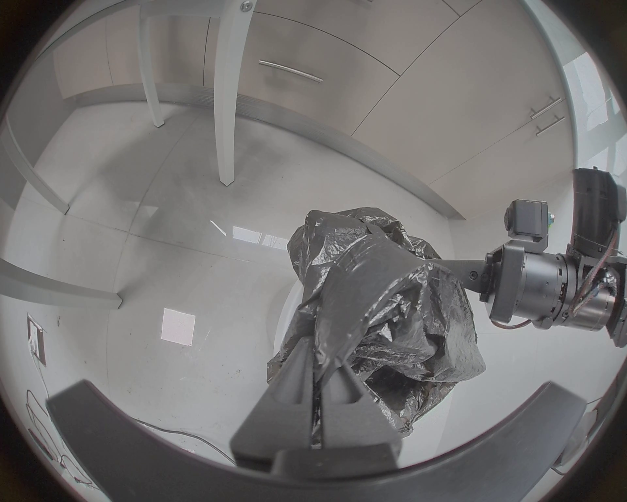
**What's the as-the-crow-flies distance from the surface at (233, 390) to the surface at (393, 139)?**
Approximately 29.8 in

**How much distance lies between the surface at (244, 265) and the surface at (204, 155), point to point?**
Approximately 12.5 in

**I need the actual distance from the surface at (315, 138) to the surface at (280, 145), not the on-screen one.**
Approximately 5.5 in

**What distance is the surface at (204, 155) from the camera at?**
Approximately 14.3 in

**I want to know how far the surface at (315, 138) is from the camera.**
Approximately 20.5 in

